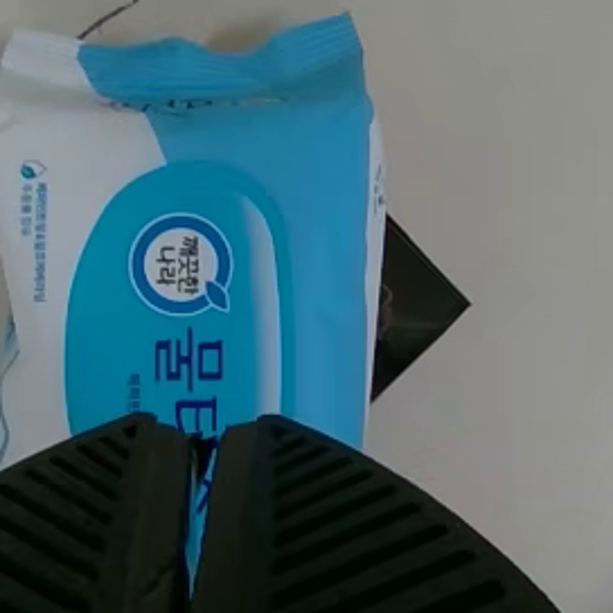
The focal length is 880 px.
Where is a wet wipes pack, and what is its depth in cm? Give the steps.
Location: (188, 194)
Opposite edges: (1, 249), (381, 229)
Size in pixels = sqrt((381 - 1)^2 + (249 - 229)^2) = 381 px
True size ≈ 7.5 cm
Depth = focal length * true size / size in pixels = 880 * 7.5 / 381 = 17.3 cm
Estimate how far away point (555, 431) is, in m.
0.232
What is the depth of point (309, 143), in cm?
17.0
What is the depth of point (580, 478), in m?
0.234
